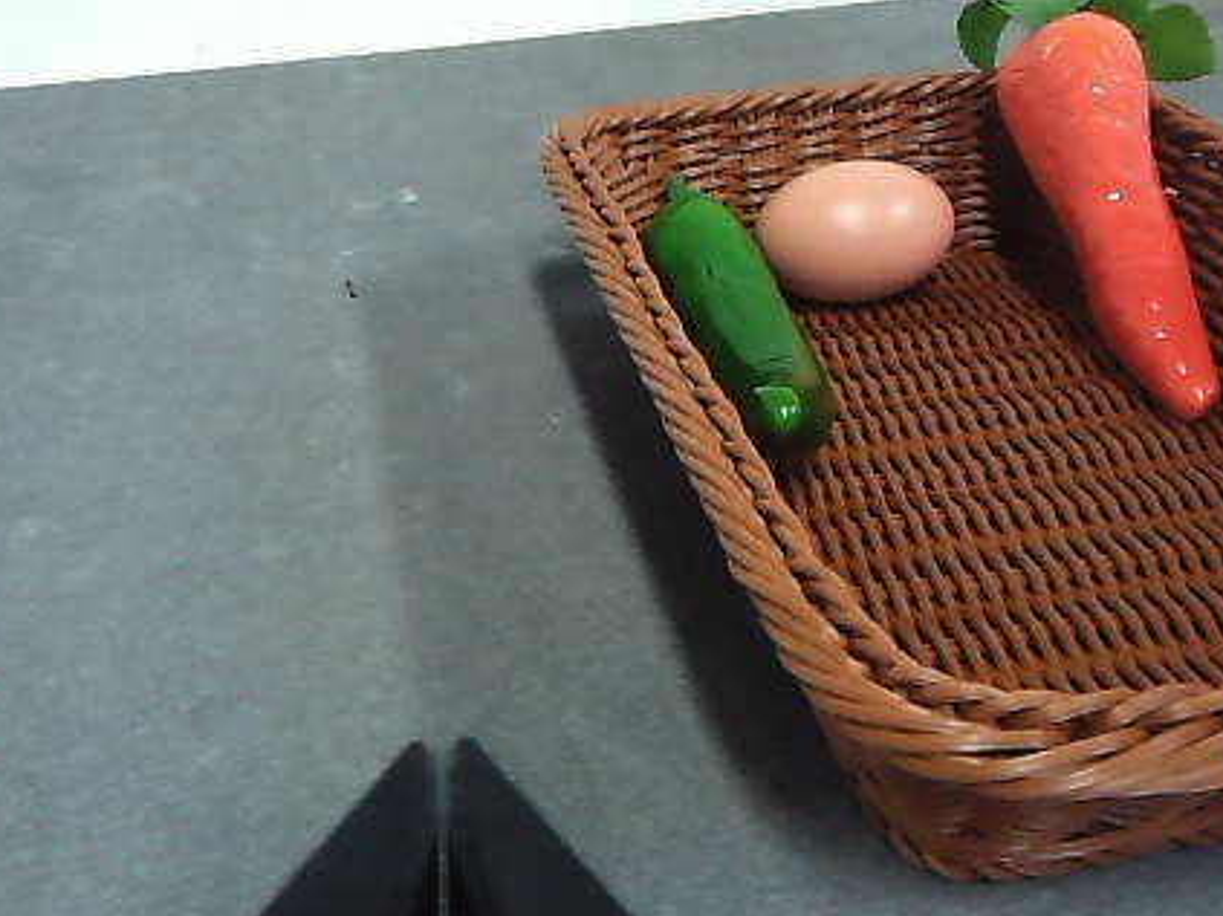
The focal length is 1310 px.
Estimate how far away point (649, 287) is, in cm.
32.6
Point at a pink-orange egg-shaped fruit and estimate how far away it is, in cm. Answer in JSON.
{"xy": [854, 232], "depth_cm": 39.5}
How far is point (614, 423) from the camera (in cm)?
39.2
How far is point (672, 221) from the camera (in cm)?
40.5
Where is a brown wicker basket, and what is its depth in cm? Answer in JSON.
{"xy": [1001, 723], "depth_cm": 19.9}
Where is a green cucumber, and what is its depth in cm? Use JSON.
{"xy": [741, 313], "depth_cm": 35.9}
